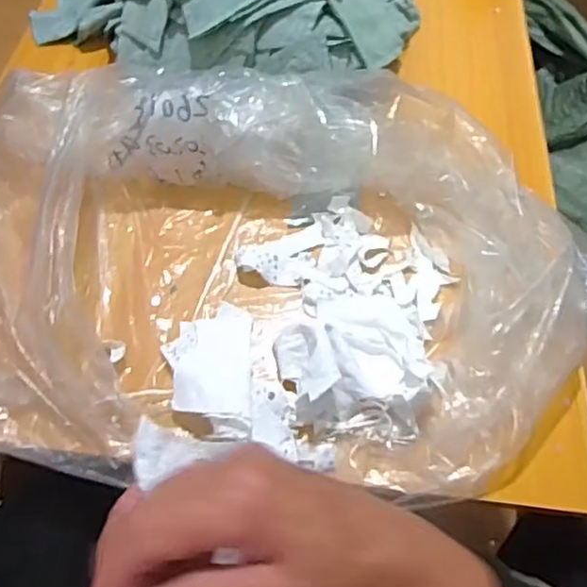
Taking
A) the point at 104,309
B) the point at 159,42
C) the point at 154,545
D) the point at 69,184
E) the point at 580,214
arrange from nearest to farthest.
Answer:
the point at 154,545 < the point at 69,184 < the point at 104,309 < the point at 159,42 < the point at 580,214

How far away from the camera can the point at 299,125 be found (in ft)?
1.809

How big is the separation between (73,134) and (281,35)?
228mm

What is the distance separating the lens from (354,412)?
49.8 cm

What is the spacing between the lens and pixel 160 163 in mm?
567

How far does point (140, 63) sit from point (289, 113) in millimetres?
190

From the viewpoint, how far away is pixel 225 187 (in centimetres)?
60.8

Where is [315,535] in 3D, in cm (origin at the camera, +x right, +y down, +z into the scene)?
(0.8, 9.1, 26.4)

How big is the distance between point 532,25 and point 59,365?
1106 mm

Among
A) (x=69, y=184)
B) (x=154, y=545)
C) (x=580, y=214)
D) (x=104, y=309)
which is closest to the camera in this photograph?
(x=154, y=545)

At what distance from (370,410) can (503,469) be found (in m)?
0.100

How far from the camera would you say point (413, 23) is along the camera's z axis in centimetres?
70.2

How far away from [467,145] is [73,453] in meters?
0.403

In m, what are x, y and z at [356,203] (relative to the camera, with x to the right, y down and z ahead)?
(0.059, -0.088, 0.606)

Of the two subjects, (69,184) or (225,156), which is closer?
(69,184)

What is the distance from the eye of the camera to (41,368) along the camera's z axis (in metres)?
0.484

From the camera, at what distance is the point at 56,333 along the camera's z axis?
1.526ft

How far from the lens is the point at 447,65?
686 mm

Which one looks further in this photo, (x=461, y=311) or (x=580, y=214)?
(x=580, y=214)

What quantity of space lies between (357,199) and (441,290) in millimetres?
122

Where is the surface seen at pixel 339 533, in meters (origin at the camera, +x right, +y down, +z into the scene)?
(0.017, 0.092, 0.267)

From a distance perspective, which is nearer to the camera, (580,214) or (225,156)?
(225,156)

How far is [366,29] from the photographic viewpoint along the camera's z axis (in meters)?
0.624
